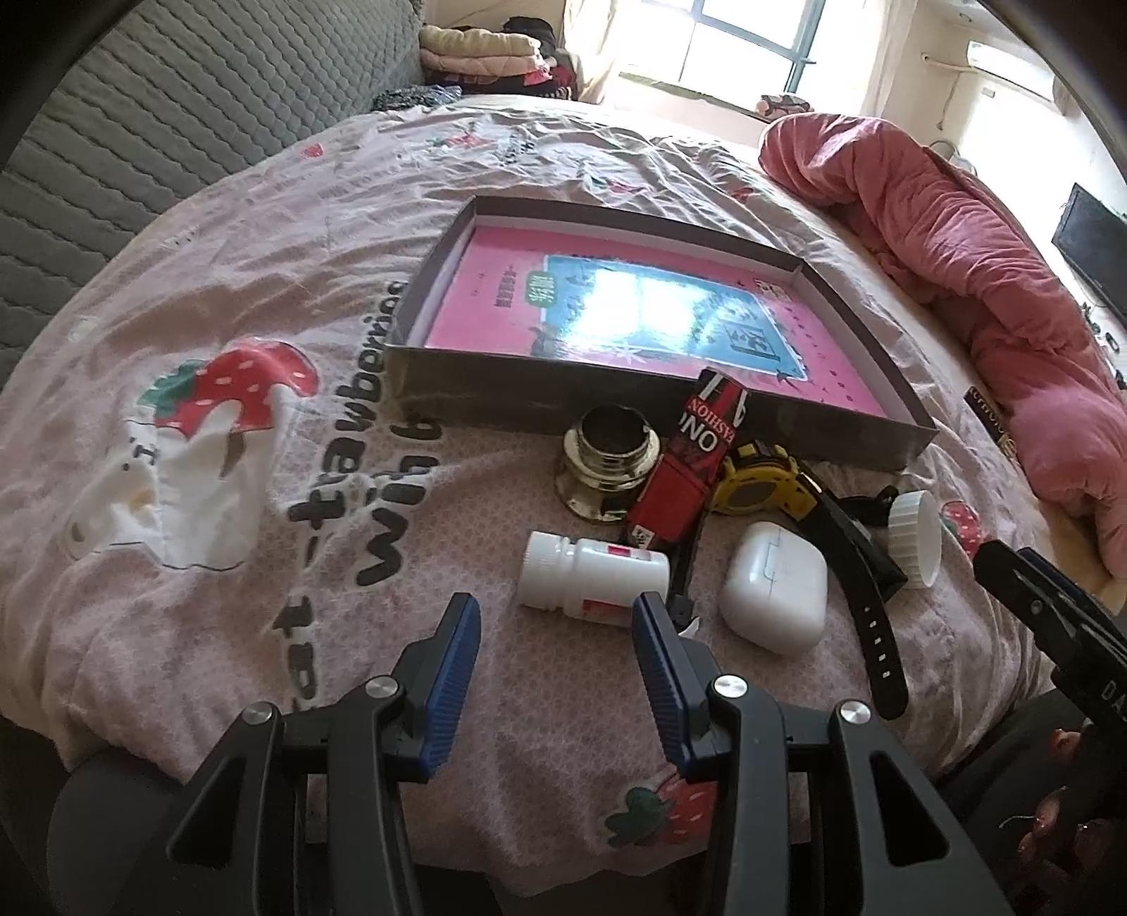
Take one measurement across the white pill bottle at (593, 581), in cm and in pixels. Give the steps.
Actual size ≈ 2.6 cm
Edge pixels: (585, 621), (602, 541)
Apparent size = √((602 − 585)² + (621 − 541)²) = 82 px
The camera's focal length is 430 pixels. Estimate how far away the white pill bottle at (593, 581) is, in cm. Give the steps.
Distance = focal length × actual size ÷ apparent size = 430 × 2.6 ÷ 82 = 13.6 cm
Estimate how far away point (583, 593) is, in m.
0.132
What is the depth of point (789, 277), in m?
0.329
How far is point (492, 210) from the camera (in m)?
0.293
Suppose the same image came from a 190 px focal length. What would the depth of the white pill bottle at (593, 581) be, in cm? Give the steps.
Distance = focal length × actual size ÷ apparent size = 190 × 2.6 ÷ 82 = 6.0 cm
